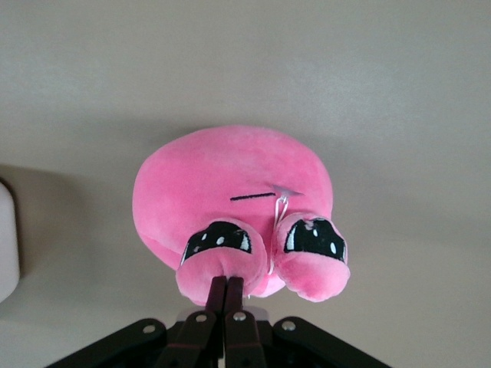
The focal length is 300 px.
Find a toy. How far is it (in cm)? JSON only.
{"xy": [232, 199], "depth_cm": 23.4}
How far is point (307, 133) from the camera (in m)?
0.368
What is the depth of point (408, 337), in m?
0.424
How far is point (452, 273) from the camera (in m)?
0.395
